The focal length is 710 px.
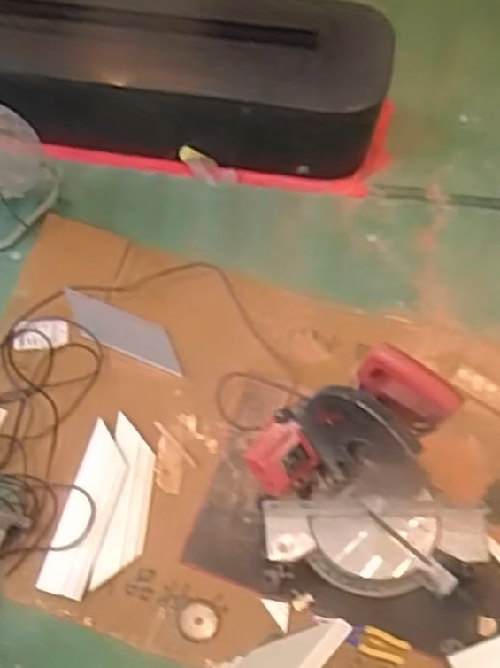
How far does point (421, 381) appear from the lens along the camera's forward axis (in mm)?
1232

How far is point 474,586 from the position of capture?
1.424 metres

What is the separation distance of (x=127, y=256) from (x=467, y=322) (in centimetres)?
83.3

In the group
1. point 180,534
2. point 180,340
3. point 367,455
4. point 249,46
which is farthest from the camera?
point 249,46

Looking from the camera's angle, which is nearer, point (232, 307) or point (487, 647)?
point (487, 647)

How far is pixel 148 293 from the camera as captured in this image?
1.786m

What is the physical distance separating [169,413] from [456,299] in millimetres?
754

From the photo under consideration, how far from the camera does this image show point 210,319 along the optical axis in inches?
69.40

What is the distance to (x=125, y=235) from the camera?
1.955 meters

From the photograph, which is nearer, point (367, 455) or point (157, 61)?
point (367, 455)

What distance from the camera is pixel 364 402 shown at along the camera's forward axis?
123.5 cm

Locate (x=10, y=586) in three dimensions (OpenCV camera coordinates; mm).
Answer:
(-501, 522, 1371)

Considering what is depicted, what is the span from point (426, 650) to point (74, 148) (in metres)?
1.488

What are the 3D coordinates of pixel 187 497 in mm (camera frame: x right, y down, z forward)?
(-136, 356, 1516)

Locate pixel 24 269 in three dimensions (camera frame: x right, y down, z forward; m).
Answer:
(-0.567, -0.156, 1.798)

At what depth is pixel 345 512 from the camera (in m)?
1.448

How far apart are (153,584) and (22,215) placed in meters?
0.982

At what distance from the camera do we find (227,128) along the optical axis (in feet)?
6.203

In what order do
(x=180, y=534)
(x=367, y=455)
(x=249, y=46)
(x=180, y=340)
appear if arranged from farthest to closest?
1. (x=249, y=46)
2. (x=180, y=340)
3. (x=180, y=534)
4. (x=367, y=455)

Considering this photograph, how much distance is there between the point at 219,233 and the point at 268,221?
0.130 metres

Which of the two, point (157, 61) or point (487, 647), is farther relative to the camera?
point (157, 61)

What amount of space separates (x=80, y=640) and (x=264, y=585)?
1.303 ft

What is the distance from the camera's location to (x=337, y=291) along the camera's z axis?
75.30 inches
